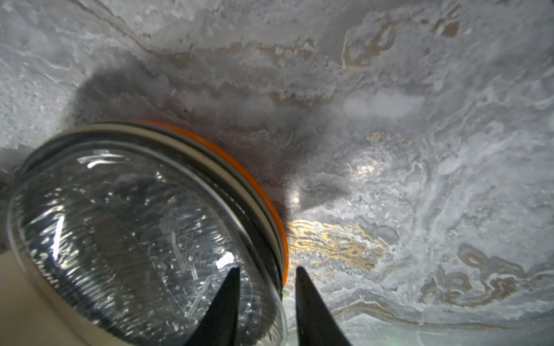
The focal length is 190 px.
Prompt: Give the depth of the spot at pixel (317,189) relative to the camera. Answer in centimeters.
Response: I'd say 11.1 centimeters.

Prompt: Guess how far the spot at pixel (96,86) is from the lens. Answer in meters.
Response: It's 0.110 meters away.

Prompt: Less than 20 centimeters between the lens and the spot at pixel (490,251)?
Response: Yes

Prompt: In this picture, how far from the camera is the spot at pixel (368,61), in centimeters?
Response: Maybe 8.4 centimeters.

